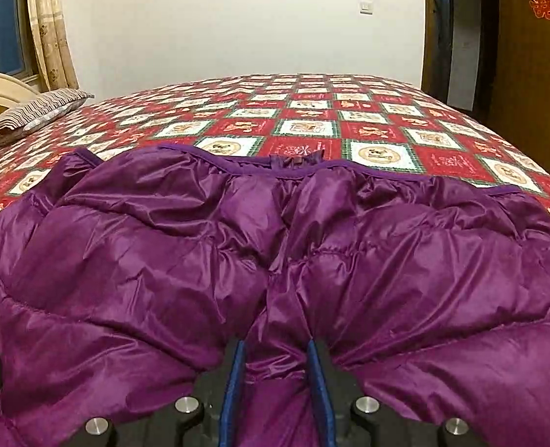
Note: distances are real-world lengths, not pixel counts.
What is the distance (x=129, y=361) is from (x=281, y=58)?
6.888 ft

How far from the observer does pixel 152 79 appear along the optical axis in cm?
186.1

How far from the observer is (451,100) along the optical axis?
3221 millimetres

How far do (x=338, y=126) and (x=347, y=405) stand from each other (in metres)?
0.427

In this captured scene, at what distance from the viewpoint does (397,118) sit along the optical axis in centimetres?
49.2

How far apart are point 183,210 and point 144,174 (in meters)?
0.042

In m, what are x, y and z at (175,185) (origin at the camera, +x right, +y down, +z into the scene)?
(-0.063, -0.025, 0.184)

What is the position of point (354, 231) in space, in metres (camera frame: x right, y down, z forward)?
(0.043, 0.004, 0.161)

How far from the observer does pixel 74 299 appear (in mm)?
130

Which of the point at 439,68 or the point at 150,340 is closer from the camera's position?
the point at 150,340

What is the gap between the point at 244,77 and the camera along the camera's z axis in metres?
1.075

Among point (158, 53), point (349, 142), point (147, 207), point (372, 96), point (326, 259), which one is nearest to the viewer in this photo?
point (326, 259)

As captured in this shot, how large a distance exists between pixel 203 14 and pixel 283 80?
1.277 metres

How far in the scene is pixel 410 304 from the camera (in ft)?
0.407

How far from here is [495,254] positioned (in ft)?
0.451

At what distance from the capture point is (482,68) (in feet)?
9.347

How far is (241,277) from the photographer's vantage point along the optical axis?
0.141 metres

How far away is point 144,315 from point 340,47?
214.9 centimetres

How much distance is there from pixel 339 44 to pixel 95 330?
2166 millimetres

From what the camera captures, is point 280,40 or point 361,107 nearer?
point 361,107

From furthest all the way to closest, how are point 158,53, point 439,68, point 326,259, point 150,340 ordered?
point 439,68 > point 158,53 > point 326,259 > point 150,340

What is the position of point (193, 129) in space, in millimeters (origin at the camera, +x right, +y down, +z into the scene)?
(-127, -152, 450)
